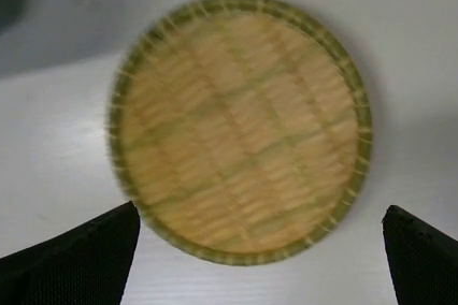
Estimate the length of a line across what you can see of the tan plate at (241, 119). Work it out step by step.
True span: about 17.5 cm
Opposite edges: (165, 18), (316, 240)
Apparent span = sqrt((316 - 165)^2 + (240 - 18)^2) = 268 px
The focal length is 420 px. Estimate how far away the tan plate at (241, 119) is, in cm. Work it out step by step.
Depth = focal length * true span / apparent span = 420 * 17.5 / 268 = 27.4 cm
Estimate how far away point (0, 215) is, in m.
0.34
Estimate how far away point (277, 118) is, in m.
0.28
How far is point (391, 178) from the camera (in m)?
0.28
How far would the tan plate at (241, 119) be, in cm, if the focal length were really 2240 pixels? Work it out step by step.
Depth = focal length * true span / apparent span = 2240 * 17.5 / 268 = 146.3 cm
